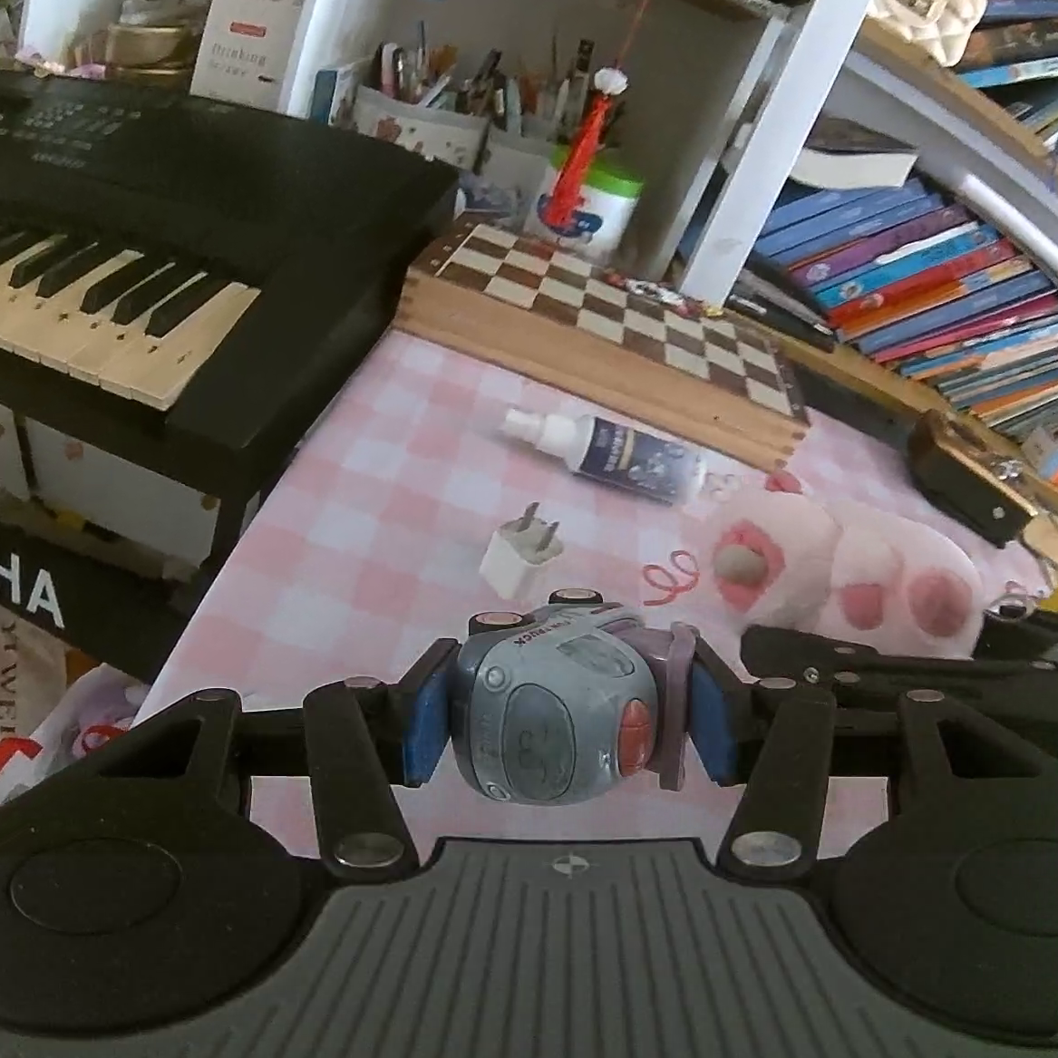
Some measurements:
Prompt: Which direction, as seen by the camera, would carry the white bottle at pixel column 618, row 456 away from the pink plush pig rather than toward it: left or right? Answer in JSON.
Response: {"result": "left"}

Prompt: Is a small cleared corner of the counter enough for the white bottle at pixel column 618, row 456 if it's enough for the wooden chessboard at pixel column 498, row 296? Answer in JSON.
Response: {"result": "yes"}

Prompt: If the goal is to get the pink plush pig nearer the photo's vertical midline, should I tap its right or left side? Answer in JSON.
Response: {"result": "right"}

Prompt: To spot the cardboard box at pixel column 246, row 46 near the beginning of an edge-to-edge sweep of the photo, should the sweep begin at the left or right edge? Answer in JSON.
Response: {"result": "left"}

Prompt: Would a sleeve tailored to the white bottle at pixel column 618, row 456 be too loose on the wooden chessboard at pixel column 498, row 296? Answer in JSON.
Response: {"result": "no"}

